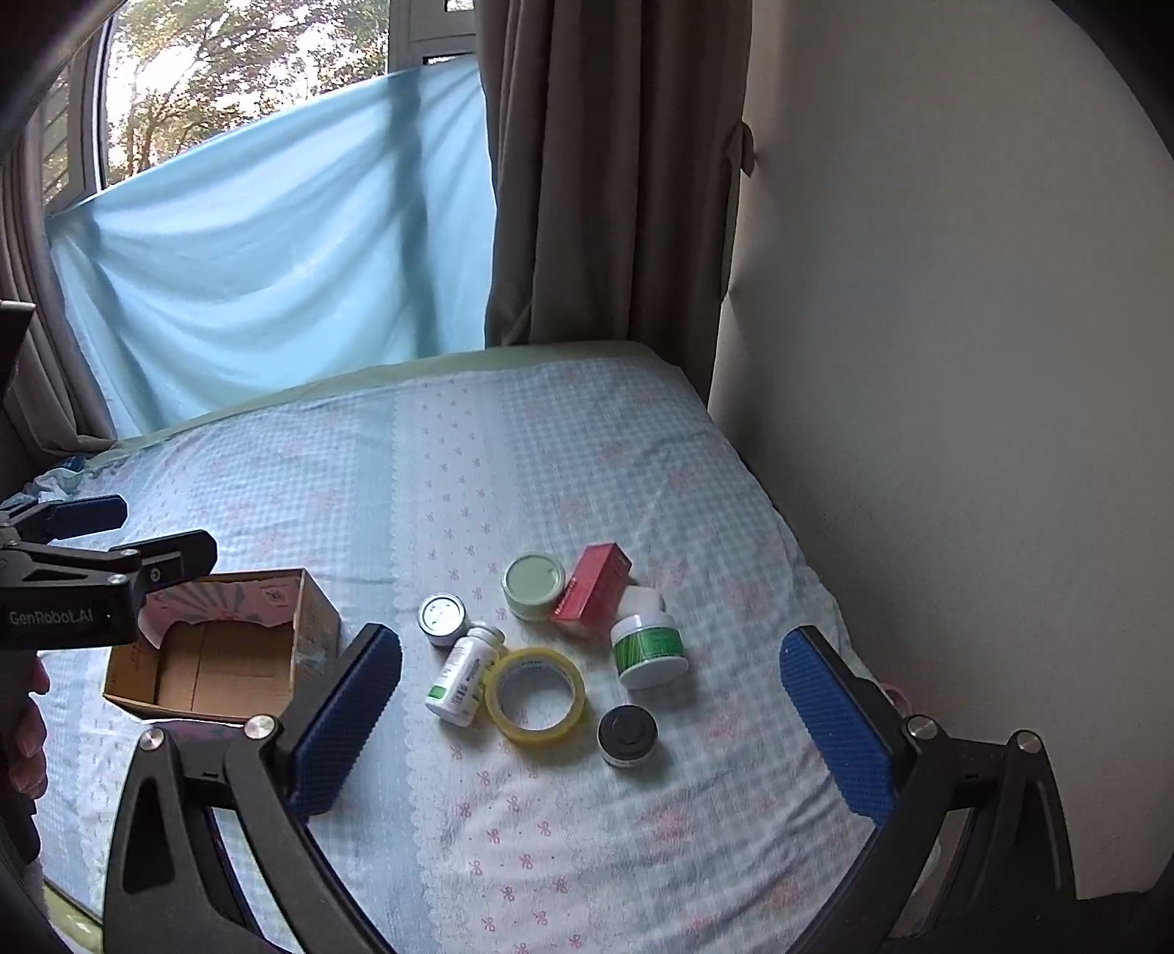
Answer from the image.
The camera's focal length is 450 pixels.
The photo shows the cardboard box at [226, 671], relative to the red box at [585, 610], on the left.
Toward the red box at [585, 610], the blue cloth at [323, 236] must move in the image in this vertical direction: down.
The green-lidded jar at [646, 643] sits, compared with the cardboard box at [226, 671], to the right in the photo.
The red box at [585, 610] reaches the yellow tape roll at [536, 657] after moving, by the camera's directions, 48 mm to the left, 45 mm down and 18 mm back.
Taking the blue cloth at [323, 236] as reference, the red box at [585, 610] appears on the right side in the photo.
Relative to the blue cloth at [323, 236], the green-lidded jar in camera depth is closer.
